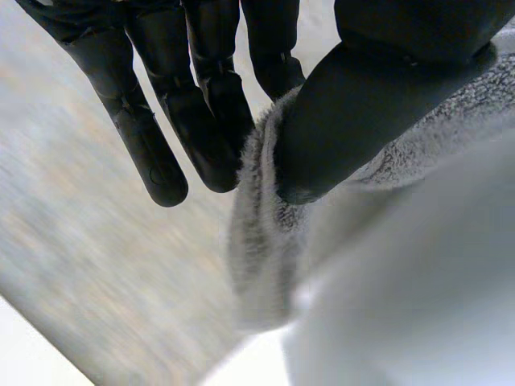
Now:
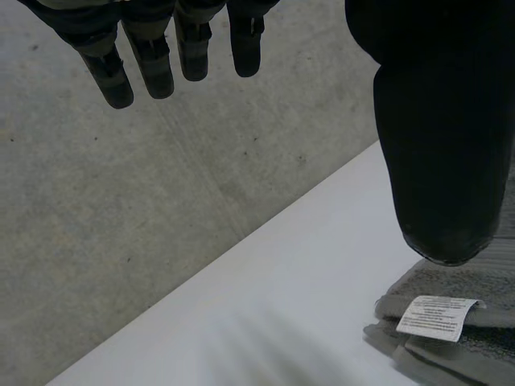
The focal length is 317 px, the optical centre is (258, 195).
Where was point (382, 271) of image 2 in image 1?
out of view
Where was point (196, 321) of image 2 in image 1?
[369, 300]
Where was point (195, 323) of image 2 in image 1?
[369, 303]
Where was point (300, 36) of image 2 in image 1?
out of view
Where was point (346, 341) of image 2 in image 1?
out of view
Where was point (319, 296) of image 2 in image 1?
out of view
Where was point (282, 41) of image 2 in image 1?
out of view
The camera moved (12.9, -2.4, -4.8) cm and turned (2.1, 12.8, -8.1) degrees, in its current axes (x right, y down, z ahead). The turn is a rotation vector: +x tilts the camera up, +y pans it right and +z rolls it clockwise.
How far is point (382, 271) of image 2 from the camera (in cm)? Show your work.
Same point in image 1: out of view, so can't triangulate
Estimated depth ≈ 39.5 cm
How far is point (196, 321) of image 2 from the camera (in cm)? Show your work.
Same point in image 1: (369, 300)
Lens distortion: small
Without the rotation = (369, 300) rotated by (-2.1, -12.8, 8.1) degrees = (279, 317)
Parallax in x = 279 - 196 = 83 px
Pixels from centre = 279 - 258 = 21 px
Depth = (focal length × move right - pixels from centre × move ahead) / parallax = (317 × 12.9 - 21 × (-4.8)) / 83 = (4089.3 - (-100.8)) / 83 = 4190.1 / 83 = 50.5 cm
